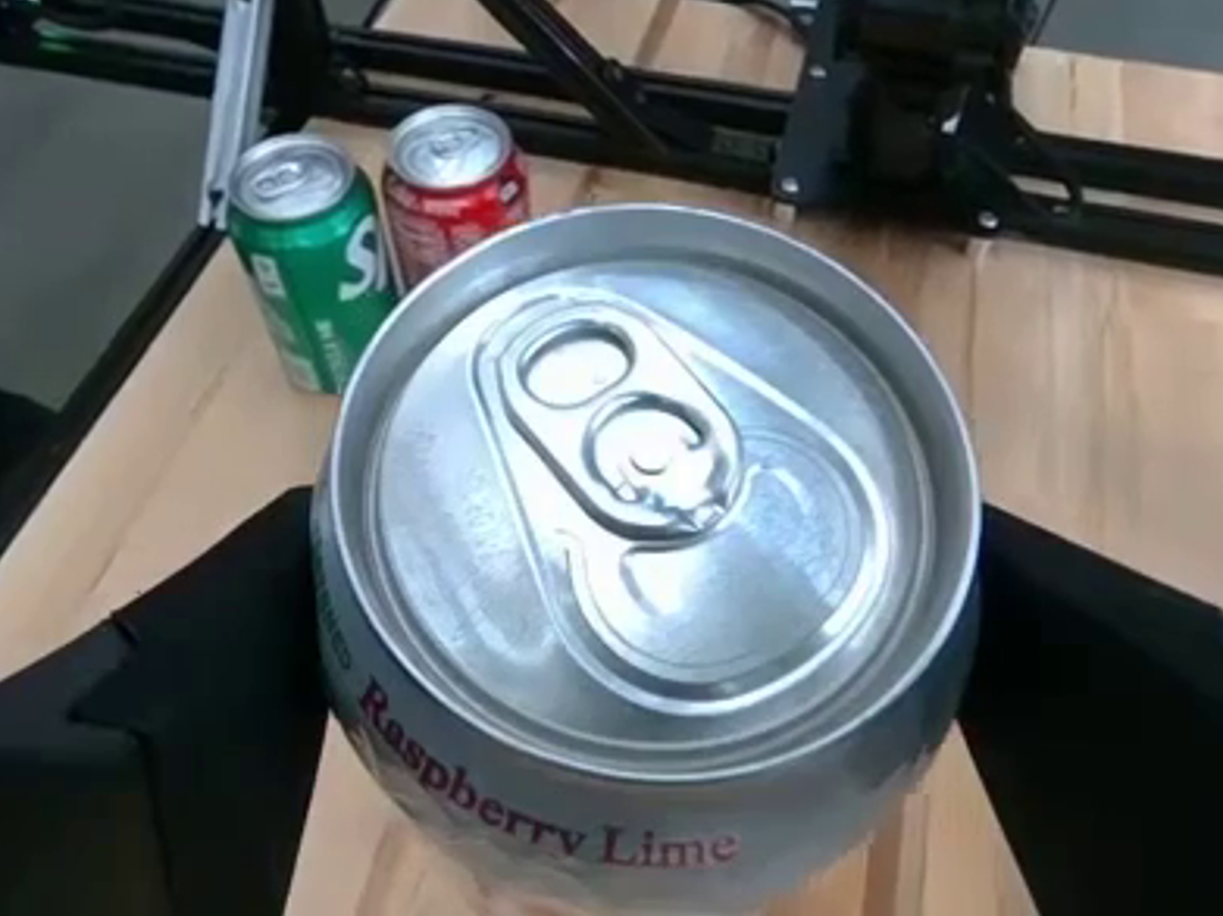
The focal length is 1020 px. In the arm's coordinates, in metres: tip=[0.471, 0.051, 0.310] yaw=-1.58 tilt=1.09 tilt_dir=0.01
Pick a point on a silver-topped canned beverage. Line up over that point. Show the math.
Silver-topped canned beverage: at (642, 470)
Going straight down, the gripper lands at: (658, 527)
Error right in the picture ≈ -0.003 m
Error up in the picture ≈ -0.010 m, ignoring height (the point only appears above the landing spot because of the viewpoint)
Picture right, in the arm's axes = (cos(yaw), sin(yaw)) = (cos(-1.58), sin(-1.58)) = (-0.009, -1.000)
Picture up, in the arm's axes = (-sin(yaw), cos(yaw)) = (1.000, -0.009)
Move = error right × picture right + error up × picture up = -0.003 × (-0.009, -1.000) + (-0.010) × (1.000, -0.009) = (-0.010, 0.003) m
Goal = tip + move = (0.471, 0.051) + (-0.010, 0.003) = (0.461, 0.054) m
Length of the move = √((-0.010)² + 0.003²) = 0.010 m
Lined up to begin with (within 0.02 m)? 0.010 < 0.02, so yes
